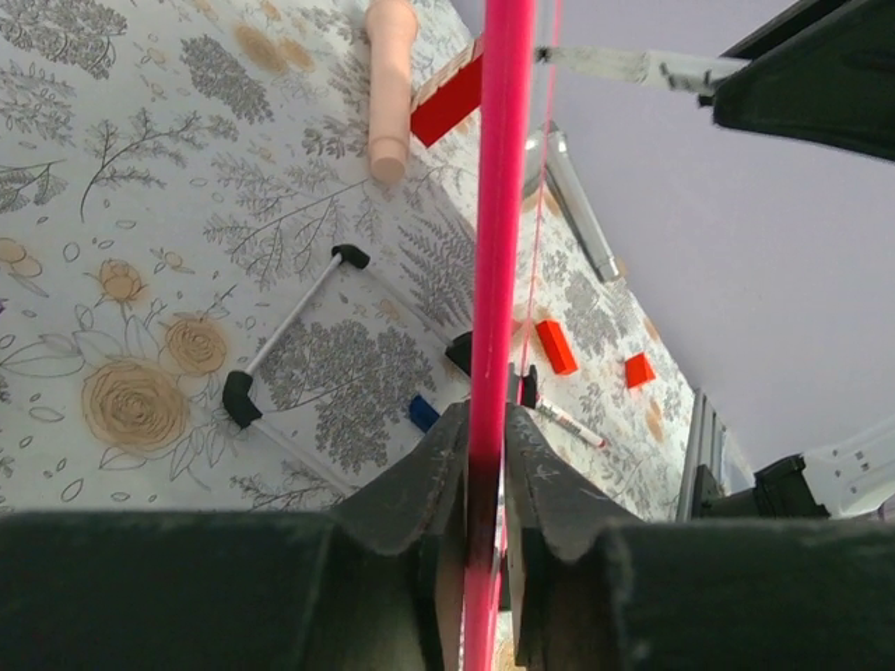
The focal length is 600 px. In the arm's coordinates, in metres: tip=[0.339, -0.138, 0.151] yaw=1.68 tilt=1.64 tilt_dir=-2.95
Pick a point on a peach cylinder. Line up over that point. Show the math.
Peach cylinder: at (389, 150)
Going straight down, the gripper lands at: (192, 584)
Error right in the image ≈ 0.015 m
Error up in the image ≈ 0.318 m
Image right, in the arm's axes = (cos(yaw), sin(yaw)) = (cos(1.68), sin(1.68)) = (-0.109, 0.994)
Image up, in the arm's axes = (-sin(yaw), cos(yaw)) = (-0.994, -0.109)
Move = error right × image right + error up × image up = 0.015 × (-0.109, 0.994) + 0.318 × (-0.994, -0.109) = (-0.318, -0.020) m
New position = tip + move = (0.339, -0.138) + (-0.318, -0.020) = (0.021, -0.158) m
Distance to move = √((-0.318)² + (-0.020)²) = 0.319 m
Lined up before the move (within 0.02 m)? 0.319 ≥ 0.02, so no
